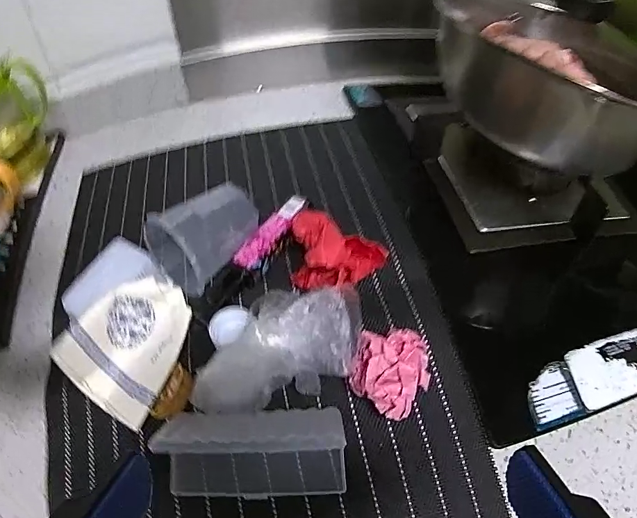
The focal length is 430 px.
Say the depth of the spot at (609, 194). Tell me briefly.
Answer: From the viewpoint of this photo, the spot at (609, 194) is 377 mm away.
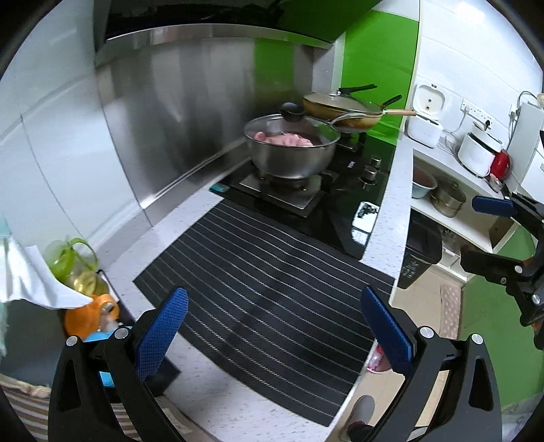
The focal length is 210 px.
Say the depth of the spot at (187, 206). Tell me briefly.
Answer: From the viewpoint of this photo, the spot at (187, 206) is 502 mm away.
